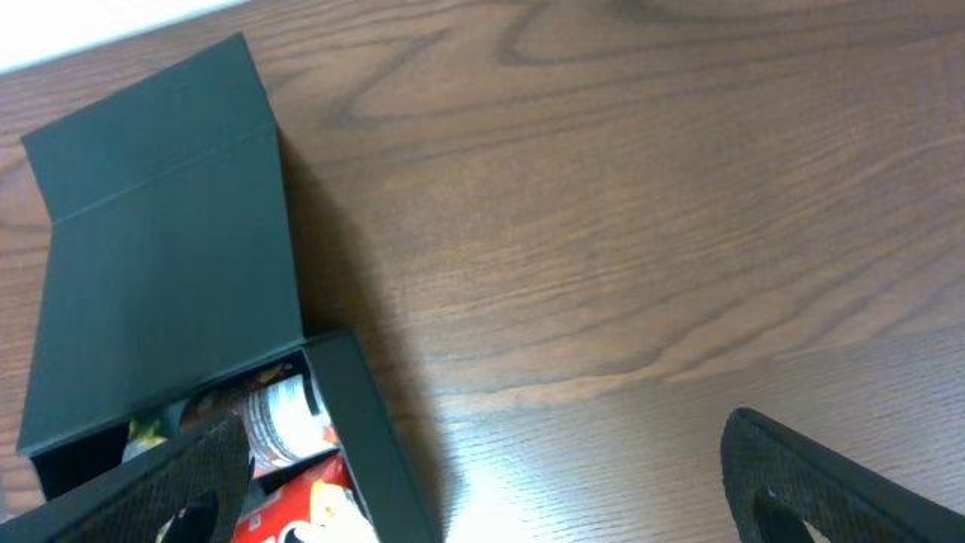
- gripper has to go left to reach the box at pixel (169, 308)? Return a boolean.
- true
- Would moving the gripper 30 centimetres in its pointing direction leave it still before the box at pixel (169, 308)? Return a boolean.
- false
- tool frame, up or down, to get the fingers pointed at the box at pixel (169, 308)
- down
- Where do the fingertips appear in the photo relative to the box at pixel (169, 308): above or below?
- below
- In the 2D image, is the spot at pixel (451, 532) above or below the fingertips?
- below
